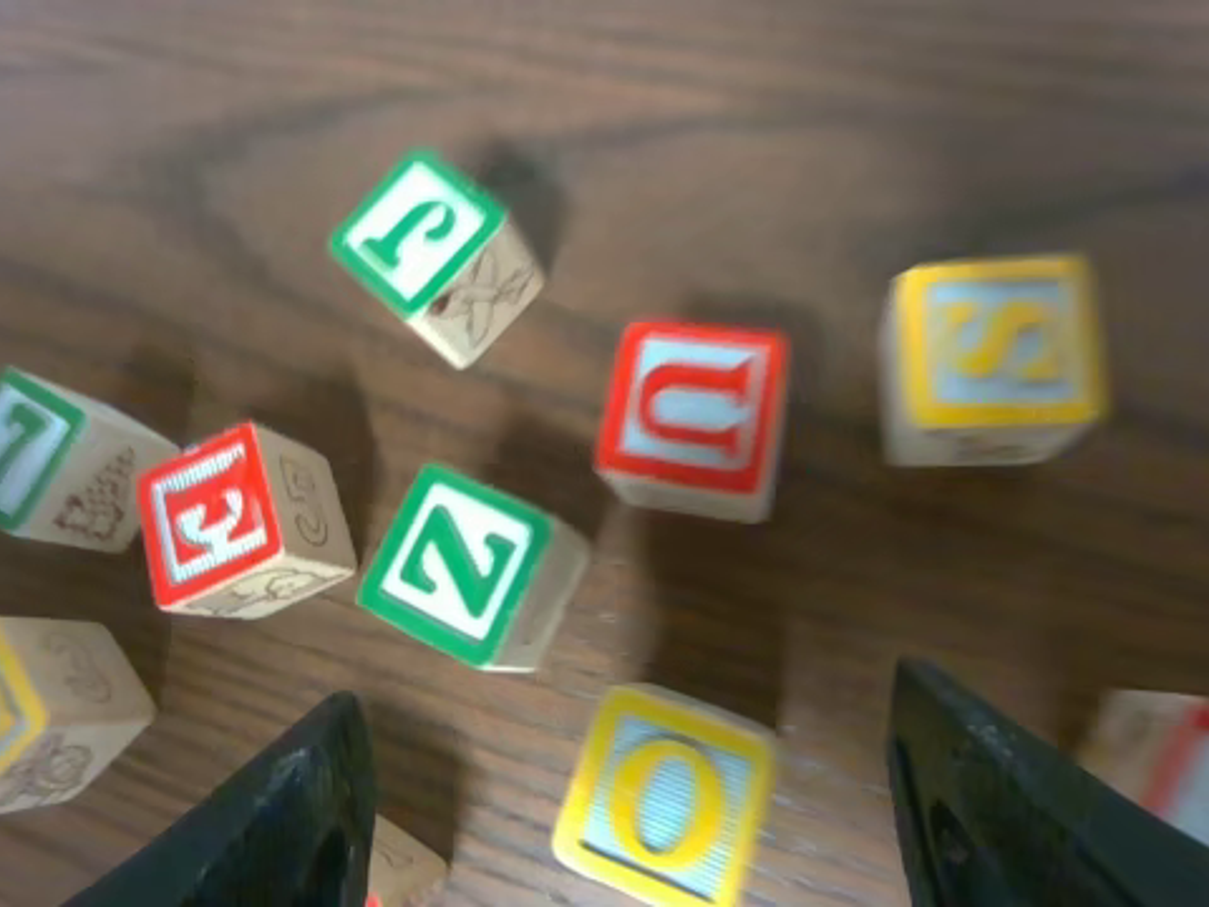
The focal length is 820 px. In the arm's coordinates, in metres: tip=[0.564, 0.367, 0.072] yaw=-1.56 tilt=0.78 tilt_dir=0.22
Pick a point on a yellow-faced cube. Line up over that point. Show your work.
Yellow-faced cube: at (23, 709)
Going straight down, the gripper lands at: (656, 744)
Error right in the picture ≈ -0.124 m
Error up in the picture ≈ 0.004 m
Picture right, in the arm's axes = (cos(yaw), sin(yaw)) = (cos(-1.56), sin(-1.56)) = (0.011, -1.000)
Picture up, in the arm's axes = (-sin(yaw), cos(yaw)) = (1.000, 0.011)
Move = error right × picture right + error up × picture up = -0.124 × (0.011, -1.000) + 0.004 × (1.000, 0.011) = (0.003, 0.124) m
Target = tip + move = (0.564, 0.367) + (0.003, 0.124) = (0.567, 0.491) m
Distance to move = √(0.003² + 0.124²) = 0.124 m
Already lined up (within 0.02 m)? 0.124 ≥ 0.02, so no
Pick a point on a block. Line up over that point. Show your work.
Block: at (673, 782)
Going straight down, the gripper lands at: (656, 744)
Error right in the picture ≈ 0.003 m
Error up in the picture ≈ -0.006 m
Picture right, in the arm's axes = (cos(yaw), sin(yaw)) = (cos(-1.56), sin(-1.56)) = (0.011, -1.000)
Picture up, in the arm's axes = (-sin(yaw), cos(yaw)) = (1.000, 0.011)
Move = error right × picture right + error up × picture up = 0.003 × (0.011, -1.000) + (-0.006) × (1.000, 0.011) = (-0.006, -0.003) m
Target = tip + move = (0.564, 0.367) + (-0.006, -0.003) = (0.558, 0.364) m
Distance to move = √((-0.006)² + (-0.003)²) = 0.007 m
Already lined up (within 0.02 m)? 0.007 < 0.02, so yes
